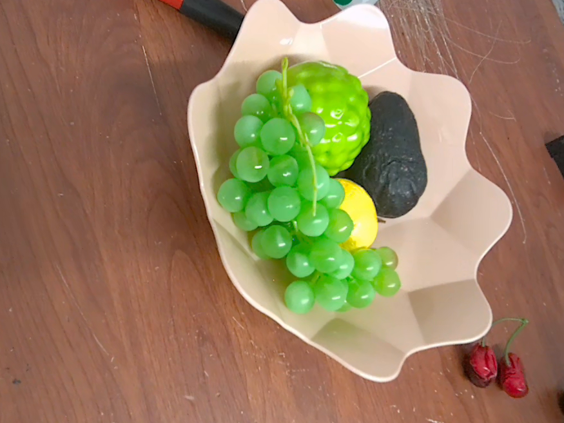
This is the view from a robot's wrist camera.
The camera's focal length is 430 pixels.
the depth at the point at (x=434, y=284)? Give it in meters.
I'd estimate 0.310 meters.
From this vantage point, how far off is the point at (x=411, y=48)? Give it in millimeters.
470 millimeters from the camera.
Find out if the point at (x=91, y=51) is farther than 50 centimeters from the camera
No.
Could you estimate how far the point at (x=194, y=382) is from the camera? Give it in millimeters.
The depth is 267 millimeters.
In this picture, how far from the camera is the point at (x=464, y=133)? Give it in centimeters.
Roughly 38.3 centimeters from the viewpoint.
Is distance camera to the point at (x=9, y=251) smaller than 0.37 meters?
Yes.
